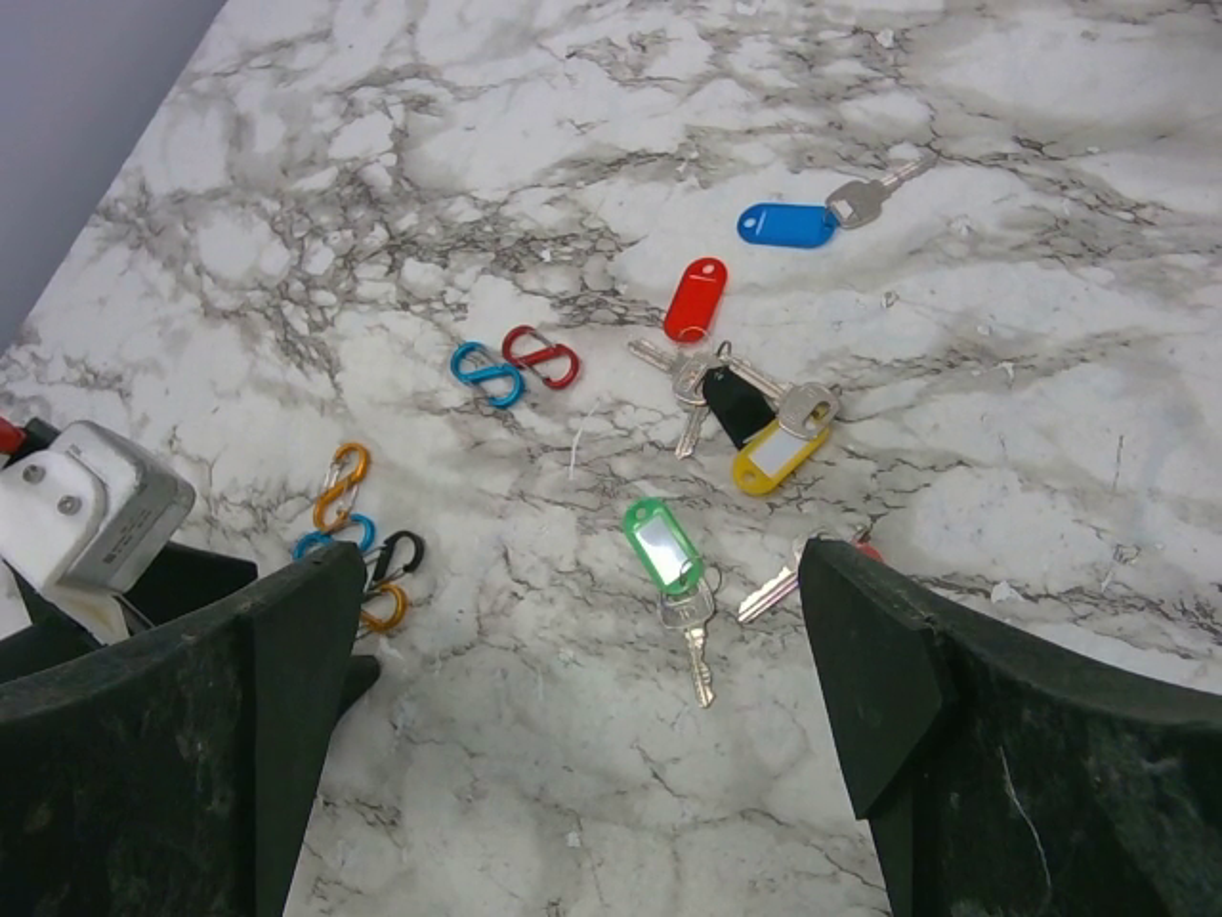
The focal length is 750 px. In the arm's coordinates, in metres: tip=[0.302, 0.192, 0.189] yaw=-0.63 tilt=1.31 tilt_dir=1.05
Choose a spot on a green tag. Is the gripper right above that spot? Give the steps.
Green tag: at (669, 554)
Going straight down, the gripper lands at: (762, 669)
Gap right in the picture ~ -0.036 m
Gap up in the picture ~ 0.051 m
Picture right, in the arm's axes = (cos(yaw), sin(yaw)) = (cos(-0.63), sin(-0.63)) = (0.808, -0.589)
Picture up, in the arm's axes = (-sin(yaw), cos(yaw)) = (0.589, 0.808)
Move = gap right * picture right + gap up * picture up = -0.036 * (0.808, -0.589) + 0.051 * (0.589, 0.808) = (0.001, 0.062) m
Target = tip + move = (0.302, 0.192) + (0.001, 0.062) = (0.303, 0.254) m
Length of the move = sqrt(0.001**2 + 0.062**2) = 0.062 m
Lined up (within 0.02 m)? 0.062 >= 0.02, so no
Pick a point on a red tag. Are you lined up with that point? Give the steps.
Red tag: at (701, 285)
Going straight down, the gripper lands at: (762, 669)
Gap right in the picture ~ -0.011 m
Gap up in the picture ~ 0.180 m
Picture right, in the arm's axes = (cos(yaw), sin(yaw)) = (cos(-0.63), sin(-0.63)) = (0.808, -0.589)
Picture up, in the arm's axes = (-sin(yaw), cos(yaw)) = (0.589, 0.808)
Move = gap right * picture right + gap up * picture up = -0.011 * (0.808, -0.589) + 0.180 * (0.589, 0.808) = (0.097, 0.152) m
Target = tip + move = (0.302, 0.192) + (0.097, 0.152) = (0.399, 0.344) m
Length of the move = sqrt(0.097**2 + 0.152**2) = 0.180 m
Lined up (within 0.02 m)? 0.180 >= 0.02, so no
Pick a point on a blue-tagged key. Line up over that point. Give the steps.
Blue-tagged key: at (766, 224)
Going straight down, the gripper lands at: (762, 669)
Gap right in the picture ~ 0.023 m
Gap up in the picture ~ 0.208 m
Picture right, in the arm's axes = (cos(yaw), sin(yaw)) = (cos(-0.63), sin(-0.63)) = (0.808, -0.589)
Picture up, in the arm's axes = (-sin(yaw), cos(yaw)) = (0.589, 0.808)
Move = gap right * picture right + gap up * picture up = 0.023 * (0.808, -0.589) + 0.208 * (0.589, 0.808) = (0.141, 0.155) m
Target = tip + move = (0.302, 0.192) + (0.141, 0.155) = (0.443, 0.347) m
Length of the move = sqrt(0.141**2 + 0.155**2) = 0.210 m
Lined up already (within 0.02 m)? 0.210 >= 0.02, so no
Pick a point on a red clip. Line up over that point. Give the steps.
Red clip: at (554, 352)
Going straight down, the gripper lands at: (762, 669)
Gap right in the picture ~ -0.090 m
Gap up in the picture ~ 0.163 m
Picture right, in the arm's axes = (cos(yaw), sin(yaw)) = (cos(-0.63), sin(-0.63)) = (0.808, -0.589)
Picture up, in the arm's axes = (-sin(yaw), cos(yaw)) = (0.589, 0.808)
Move = gap right * picture right + gap up * picture up = -0.090 * (0.808, -0.589) + 0.163 * (0.589, 0.808) = (0.023, 0.185) m
Target = tip + move = (0.302, 0.192) + (0.023, 0.185) = (0.325, 0.377) m
Length of the move = sqrt(0.023**2 + 0.185**2) = 0.186 m
Lined up already (within 0.02 m)? 0.186 >= 0.02, so no
